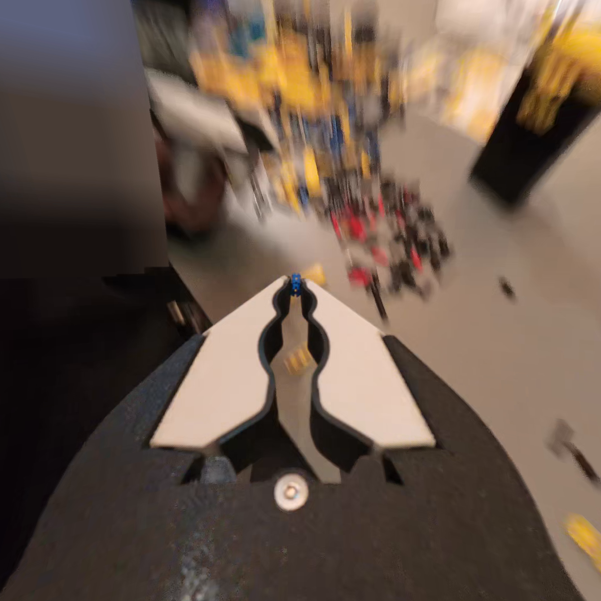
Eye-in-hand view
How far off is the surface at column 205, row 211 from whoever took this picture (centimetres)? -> 27.0
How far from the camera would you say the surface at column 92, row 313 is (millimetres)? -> 255
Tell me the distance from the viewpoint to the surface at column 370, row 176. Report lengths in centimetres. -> 31.1
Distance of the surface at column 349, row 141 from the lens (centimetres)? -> 32.6
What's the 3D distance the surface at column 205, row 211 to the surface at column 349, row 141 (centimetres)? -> 17.8
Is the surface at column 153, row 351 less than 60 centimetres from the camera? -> yes
